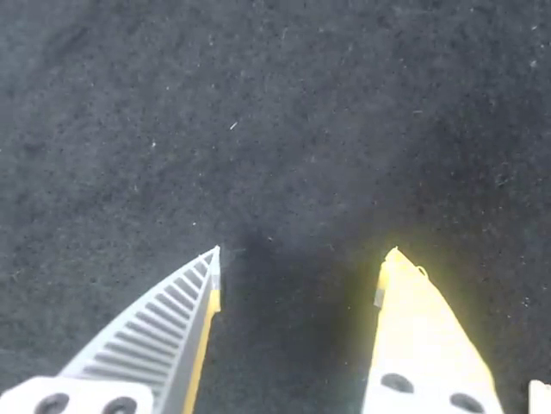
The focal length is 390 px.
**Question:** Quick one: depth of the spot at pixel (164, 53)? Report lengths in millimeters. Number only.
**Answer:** 120

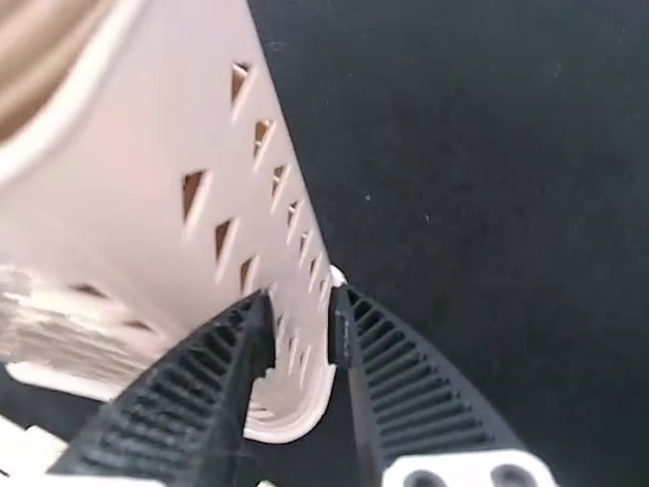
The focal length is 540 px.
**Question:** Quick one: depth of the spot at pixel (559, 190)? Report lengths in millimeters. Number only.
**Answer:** 221

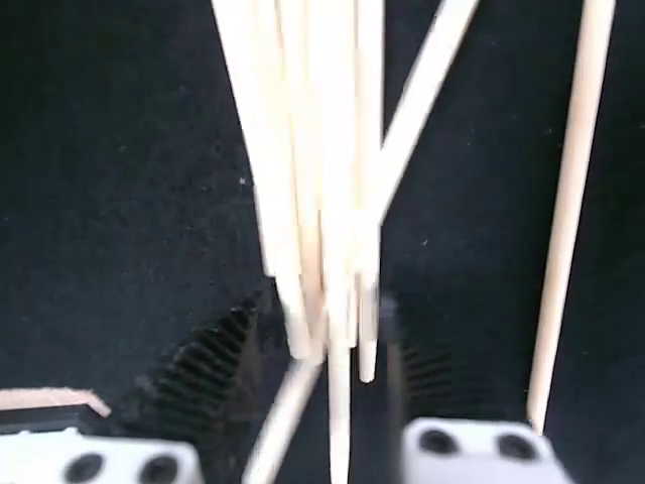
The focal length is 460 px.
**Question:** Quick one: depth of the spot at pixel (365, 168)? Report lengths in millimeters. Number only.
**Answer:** 114

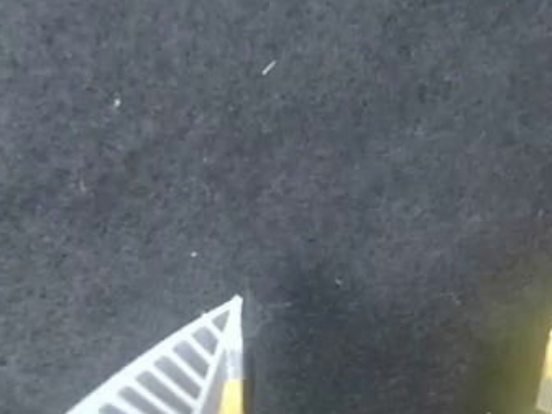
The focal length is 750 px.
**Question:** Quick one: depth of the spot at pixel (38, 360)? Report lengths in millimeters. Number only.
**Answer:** 137

